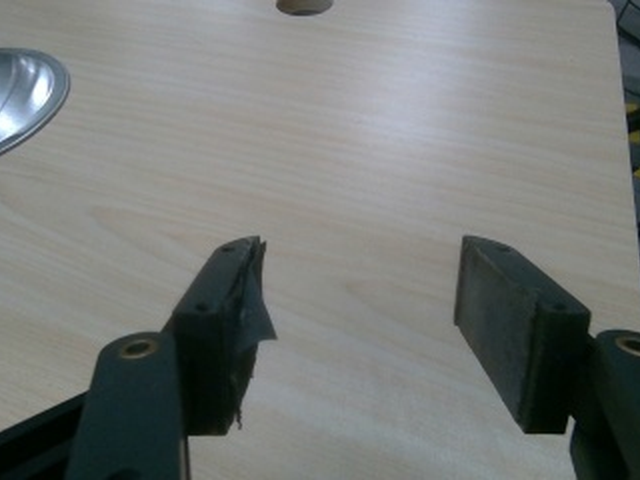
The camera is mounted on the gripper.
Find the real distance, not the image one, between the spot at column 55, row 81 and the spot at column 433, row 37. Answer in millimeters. Approx. 289mm
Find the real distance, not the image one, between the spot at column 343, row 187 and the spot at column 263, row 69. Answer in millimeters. Approx. 137mm
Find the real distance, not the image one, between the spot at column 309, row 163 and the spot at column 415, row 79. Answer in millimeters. Approx. 113mm
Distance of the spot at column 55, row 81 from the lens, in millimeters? Approx. 317mm
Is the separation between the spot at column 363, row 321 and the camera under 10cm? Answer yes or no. No
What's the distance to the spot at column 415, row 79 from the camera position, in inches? Approx. 12.2in
